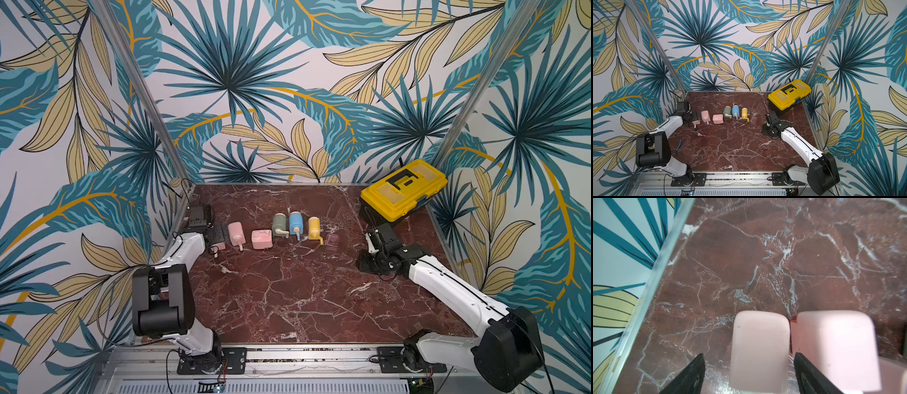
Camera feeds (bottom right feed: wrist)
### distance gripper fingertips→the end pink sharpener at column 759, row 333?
0.020m

